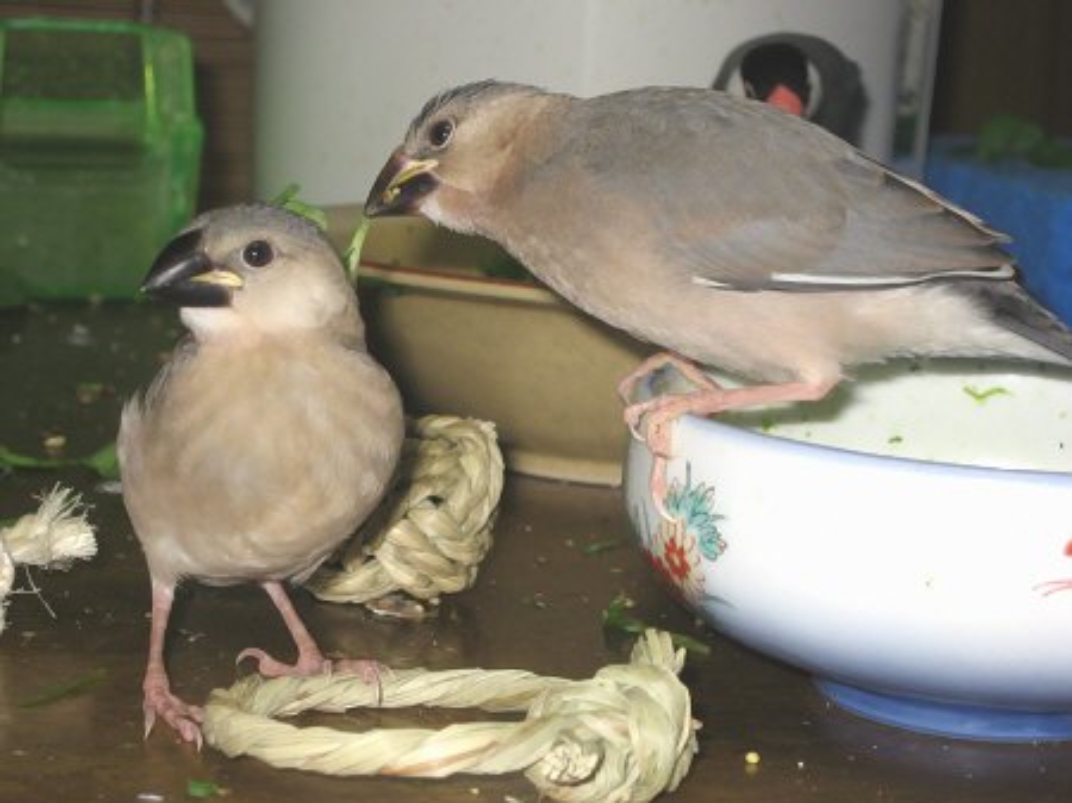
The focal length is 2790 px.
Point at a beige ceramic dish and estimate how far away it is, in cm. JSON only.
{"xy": [494, 349], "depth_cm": 58.7}
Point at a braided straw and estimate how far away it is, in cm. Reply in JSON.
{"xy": [551, 739], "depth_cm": 43.1}
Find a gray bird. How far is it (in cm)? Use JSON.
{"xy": [253, 425], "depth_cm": 45.5}
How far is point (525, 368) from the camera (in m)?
0.587
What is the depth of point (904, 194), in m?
0.514
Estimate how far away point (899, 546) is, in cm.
44.5
